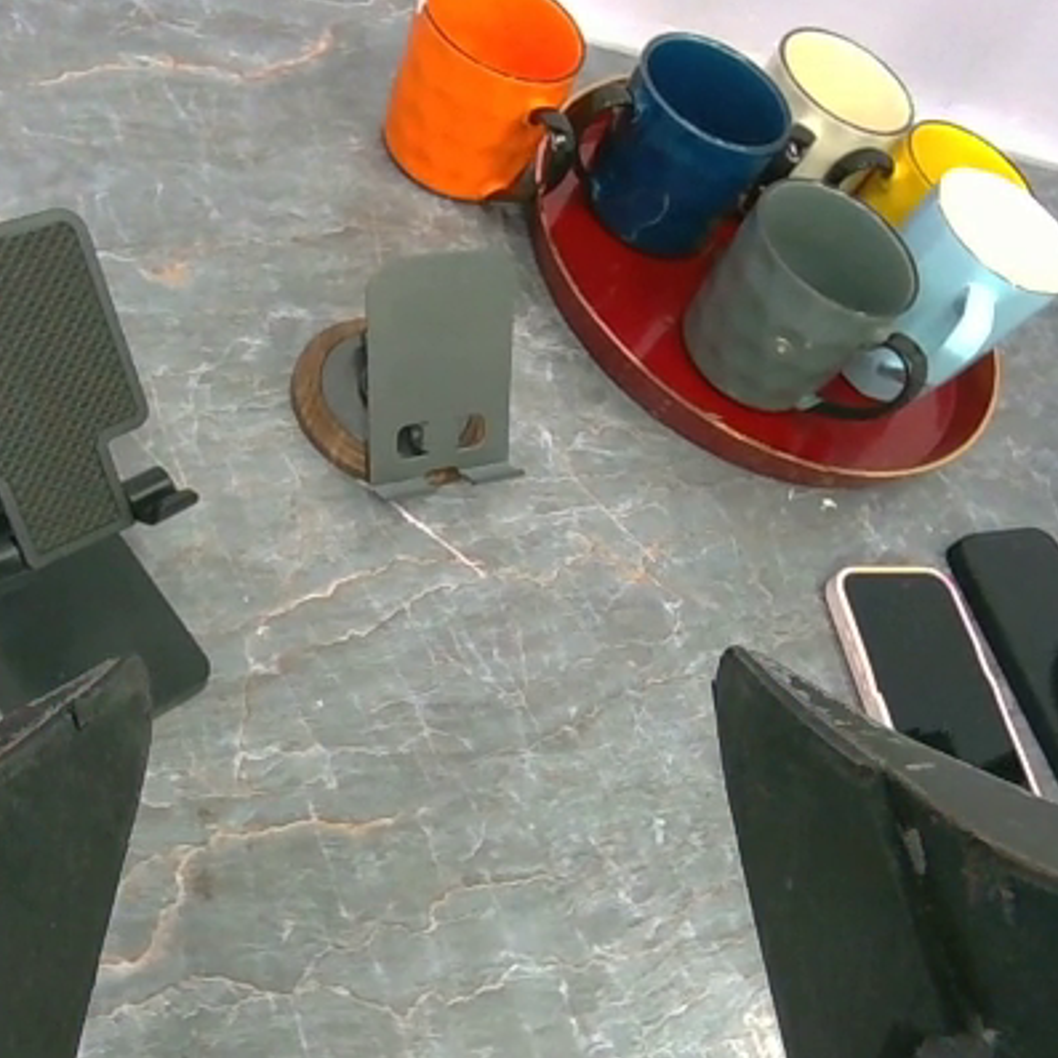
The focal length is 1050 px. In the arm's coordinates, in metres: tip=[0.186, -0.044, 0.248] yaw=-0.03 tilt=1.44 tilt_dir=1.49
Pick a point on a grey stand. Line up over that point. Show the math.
Grey stand: pixel (443, 369)
Where the gripper would land: (207, 971)
Error right in the picture ≈ 0.064 m
Error up in the picture ≈ 0.230 m
Picture right, in the arm's axes = (cos(yaw), sin(yaw)) = (cos(-0.03), sin(-0.03)) = (1.000, -0.030)
Picture up, in the arm's axes = (-sin(yaw), cos(yaw)) = (0.030, 1.000)
Move = error right × picture right + error up × picture up = 0.064 × (1.000, -0.030) + 0.230 × (0.030, 1.000) = (0.071, 0.228) m
Target = tip + move = (0.186, -0.044) + (0.071, 0.228) = (0.257, 0.184) m
Length of the move = √(0.071² + 0.228²) = 0.239 m
Lined up before moving (within 0.02 m)? 0.239 ≥ 0.02, so no
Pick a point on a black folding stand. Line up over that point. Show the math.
Black folding stand: pixel (6, 417)
Where the gripper would land: (207, 971)
Error right in the picture ≈ -0.086 m
Error up in the picture ≈ 0.126 m
Picture right, in the arm's axes = (cos(yaw), sin(yaw)) = (cos(-0.03), sin(-0.03)) = (1.000, -0.030)
Picture up, in the arm's axes = (-sin(yaw), cos(yaw)) = (0.030, 1.000)
Move = error right × picture right + error up × picture up = -0.086 × (1.000, -0.030) + 0.126 × (0.030, 1.000) = (-0.082, 0.129) m
Target = tip + move = (0.186, -0.044) + (-0.082, 0.129) = (0.104, 0.085) m
Length of the move = √((-0.082)² + 0.129²) = 0.153 m
Lined up before moving (within 0.02 m)? 0.153 ≥ 0.02, so no
